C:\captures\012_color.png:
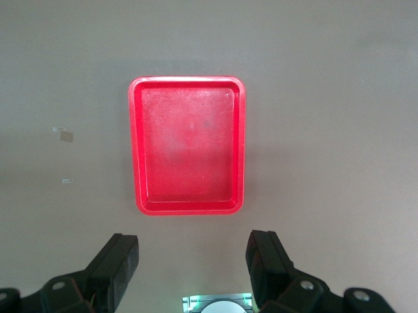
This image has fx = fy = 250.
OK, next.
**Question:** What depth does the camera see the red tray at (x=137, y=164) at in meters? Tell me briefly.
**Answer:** Around 0.601 m.

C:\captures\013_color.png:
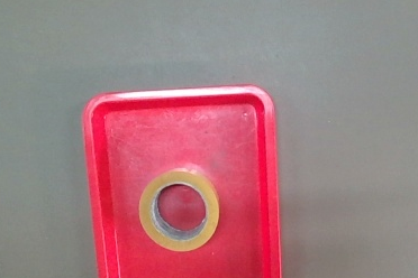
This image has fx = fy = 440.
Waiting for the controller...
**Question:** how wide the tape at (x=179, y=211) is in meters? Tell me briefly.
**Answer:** Approximately 0.111 m.

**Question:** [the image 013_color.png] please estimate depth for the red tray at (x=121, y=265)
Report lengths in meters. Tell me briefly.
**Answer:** Somewhere near 0.656 m.

